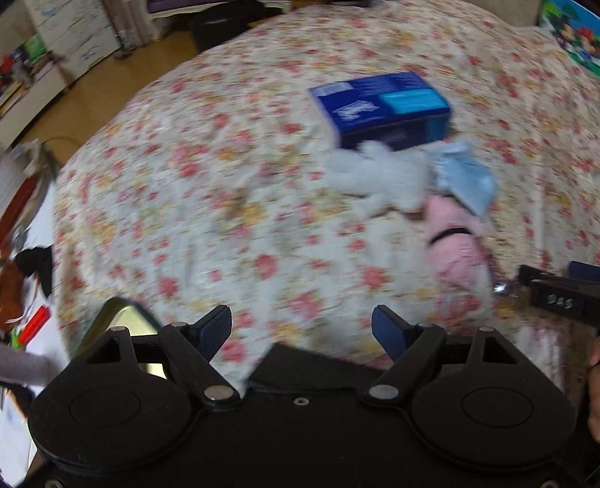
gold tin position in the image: 124,319
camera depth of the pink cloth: 209mm
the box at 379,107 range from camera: 266mm
